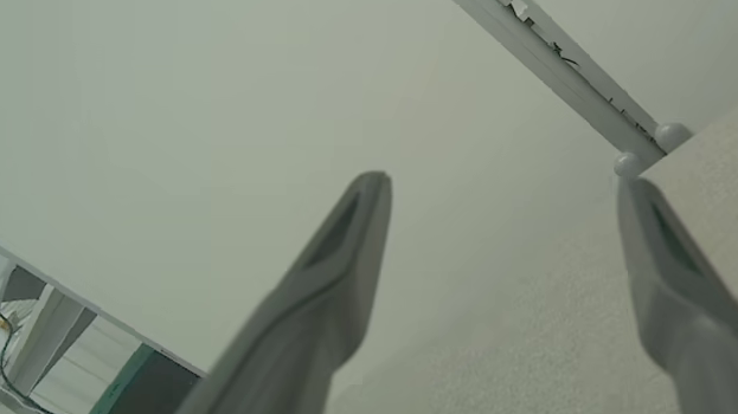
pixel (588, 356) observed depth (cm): 31.7
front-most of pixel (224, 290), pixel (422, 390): pixel (422, 390)
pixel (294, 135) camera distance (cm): 87.8
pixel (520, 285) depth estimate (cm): 46.3
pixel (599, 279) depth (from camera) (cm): 35.8
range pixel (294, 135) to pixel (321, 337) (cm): 81.1
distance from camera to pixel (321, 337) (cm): 8.2
